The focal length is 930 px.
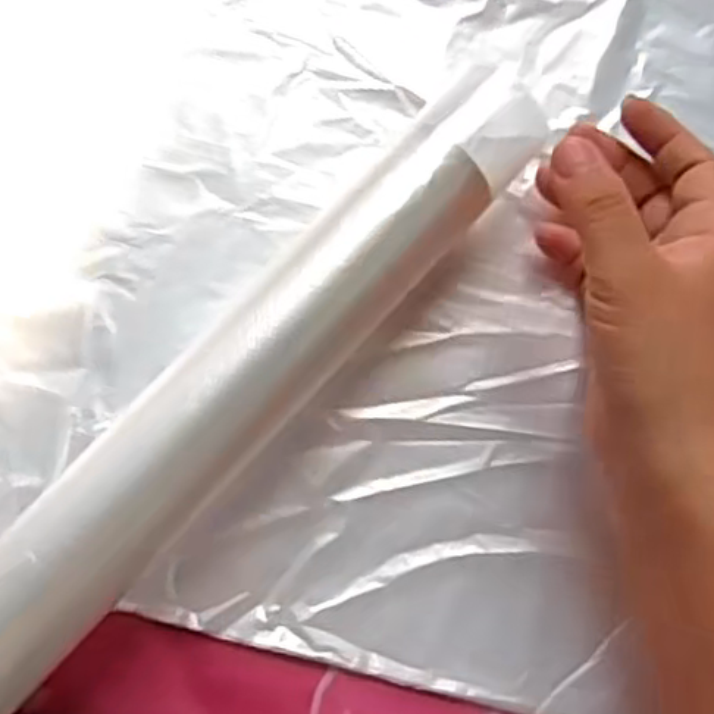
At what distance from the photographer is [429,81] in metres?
0.36

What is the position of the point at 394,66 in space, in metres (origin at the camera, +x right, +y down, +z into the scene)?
(0.016, -0.110, 0.359)

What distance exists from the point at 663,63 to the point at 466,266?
11.8 centimetres

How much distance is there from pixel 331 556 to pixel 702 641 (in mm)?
135

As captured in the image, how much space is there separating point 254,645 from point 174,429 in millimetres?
90

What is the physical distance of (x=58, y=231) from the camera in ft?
1.14

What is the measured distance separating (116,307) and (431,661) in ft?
0.56

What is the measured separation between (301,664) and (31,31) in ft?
0.81

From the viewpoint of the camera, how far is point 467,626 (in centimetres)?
34.1

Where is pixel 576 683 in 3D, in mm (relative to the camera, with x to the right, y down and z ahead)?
(83, 122, 338)

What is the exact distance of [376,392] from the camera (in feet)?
1.14

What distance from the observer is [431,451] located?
13.73 inches

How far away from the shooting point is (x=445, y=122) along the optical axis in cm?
31.9

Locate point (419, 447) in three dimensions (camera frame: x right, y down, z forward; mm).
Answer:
(25, 34, 349)

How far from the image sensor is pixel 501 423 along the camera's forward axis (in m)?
0.35

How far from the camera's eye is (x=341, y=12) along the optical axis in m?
0.36

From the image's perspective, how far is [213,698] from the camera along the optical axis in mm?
338

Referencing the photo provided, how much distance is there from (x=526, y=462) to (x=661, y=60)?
17.1 centimetres
